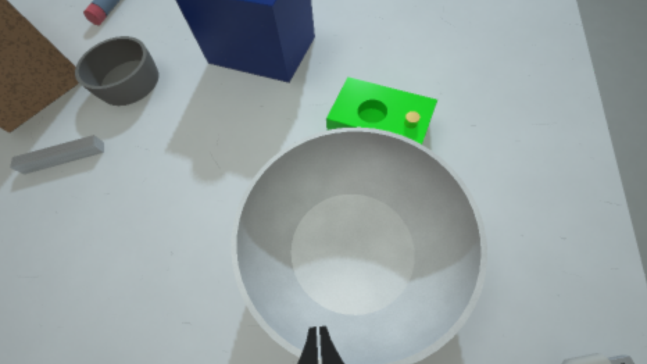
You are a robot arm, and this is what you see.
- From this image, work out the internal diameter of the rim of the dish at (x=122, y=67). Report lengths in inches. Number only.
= 2.2
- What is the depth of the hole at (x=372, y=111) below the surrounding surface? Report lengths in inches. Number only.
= 0.4
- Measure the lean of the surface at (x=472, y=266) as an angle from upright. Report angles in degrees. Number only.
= 7
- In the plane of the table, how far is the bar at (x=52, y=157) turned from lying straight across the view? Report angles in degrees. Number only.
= 16
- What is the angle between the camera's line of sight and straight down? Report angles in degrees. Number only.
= 28
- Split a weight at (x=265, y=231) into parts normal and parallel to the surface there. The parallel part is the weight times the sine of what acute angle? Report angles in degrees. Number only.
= 58
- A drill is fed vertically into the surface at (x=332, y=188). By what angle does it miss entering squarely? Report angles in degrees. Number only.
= 43
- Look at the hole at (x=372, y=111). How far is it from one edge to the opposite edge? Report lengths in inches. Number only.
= 0.8
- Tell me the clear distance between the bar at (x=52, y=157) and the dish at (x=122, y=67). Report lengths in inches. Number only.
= 1.4
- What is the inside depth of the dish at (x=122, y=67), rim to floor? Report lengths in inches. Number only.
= 0.8
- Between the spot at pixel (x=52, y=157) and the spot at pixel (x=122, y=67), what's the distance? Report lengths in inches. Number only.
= 4.2
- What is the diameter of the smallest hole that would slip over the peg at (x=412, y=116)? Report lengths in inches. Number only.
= 0.3
